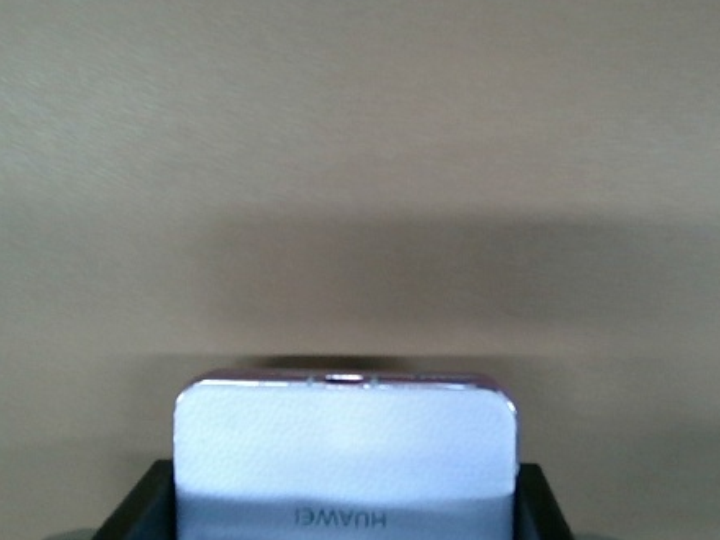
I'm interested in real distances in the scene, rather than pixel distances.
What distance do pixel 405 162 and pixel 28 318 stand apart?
0.106 metres

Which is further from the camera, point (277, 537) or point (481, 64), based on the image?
point (481, 64)

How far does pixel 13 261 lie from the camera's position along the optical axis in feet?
0.548

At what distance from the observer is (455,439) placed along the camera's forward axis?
0.432ft

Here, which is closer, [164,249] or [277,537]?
[277,537]

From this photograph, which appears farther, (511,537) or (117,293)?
(117,293)

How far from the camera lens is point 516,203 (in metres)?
0.169

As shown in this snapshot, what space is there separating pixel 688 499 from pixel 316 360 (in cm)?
11.6

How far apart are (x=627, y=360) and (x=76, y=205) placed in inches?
6.09

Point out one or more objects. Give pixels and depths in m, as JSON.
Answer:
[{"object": "phone", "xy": [346, 524], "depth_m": 0.134}]

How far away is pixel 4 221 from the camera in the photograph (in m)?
0.166

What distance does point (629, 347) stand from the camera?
17.5 centimetres

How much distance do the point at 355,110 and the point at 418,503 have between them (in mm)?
97

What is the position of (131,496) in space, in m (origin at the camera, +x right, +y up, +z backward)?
(-0.048, -0.048, -0.137)

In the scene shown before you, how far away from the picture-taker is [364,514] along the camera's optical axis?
13.3 centimetres

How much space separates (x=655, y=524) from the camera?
181 mm

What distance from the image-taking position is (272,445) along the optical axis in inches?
5.28

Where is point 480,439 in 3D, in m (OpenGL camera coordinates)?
(0.025, -0.035, -0.131)
